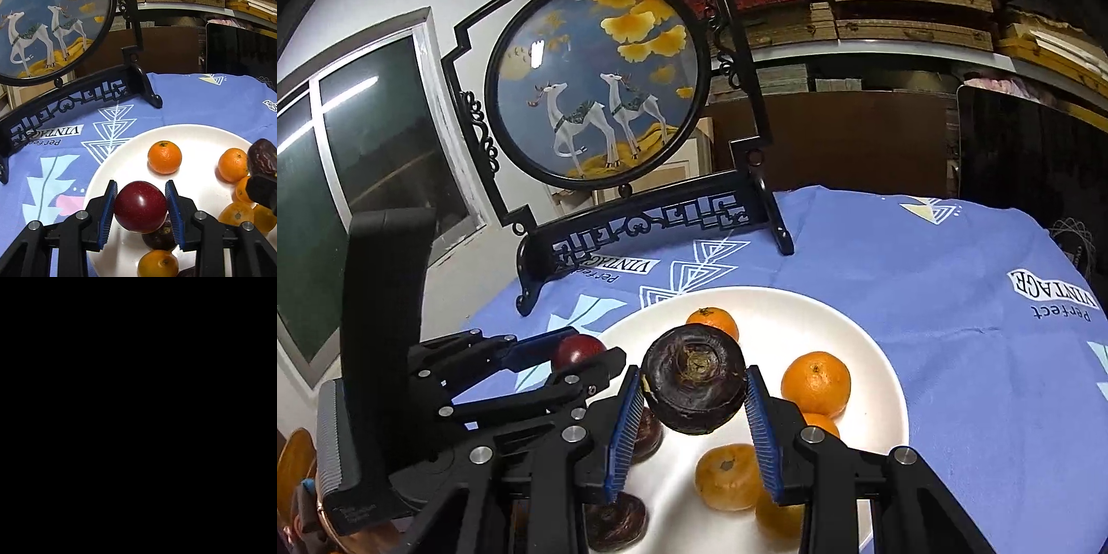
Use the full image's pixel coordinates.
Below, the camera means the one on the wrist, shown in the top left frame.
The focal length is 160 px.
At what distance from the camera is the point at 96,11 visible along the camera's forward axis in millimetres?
236

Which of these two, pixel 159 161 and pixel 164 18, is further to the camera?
pixel 164 18

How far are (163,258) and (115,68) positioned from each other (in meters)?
0.350

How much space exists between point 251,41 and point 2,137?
1274 mm

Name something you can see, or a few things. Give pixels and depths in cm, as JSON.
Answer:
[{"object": "white plate", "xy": [198, 134], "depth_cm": 23.8}]

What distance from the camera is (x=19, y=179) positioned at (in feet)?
0.771

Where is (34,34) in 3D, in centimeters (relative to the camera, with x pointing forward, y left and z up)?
(20.3, 18.8, 19.1)

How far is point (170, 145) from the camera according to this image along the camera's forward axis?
0.203 meters

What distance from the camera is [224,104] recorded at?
0.343m

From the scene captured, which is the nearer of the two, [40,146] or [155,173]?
[155,173]

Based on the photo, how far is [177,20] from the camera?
84.0 centimetres

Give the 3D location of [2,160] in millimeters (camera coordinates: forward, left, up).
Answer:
(242, 278, -41)

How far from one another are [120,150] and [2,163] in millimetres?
252

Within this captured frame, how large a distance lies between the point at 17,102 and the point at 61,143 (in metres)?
1.113

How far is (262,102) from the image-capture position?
12.63 inches

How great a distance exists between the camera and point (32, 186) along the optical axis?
0.723 ft

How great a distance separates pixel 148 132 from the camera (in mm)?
237

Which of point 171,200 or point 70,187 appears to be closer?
point 171,200
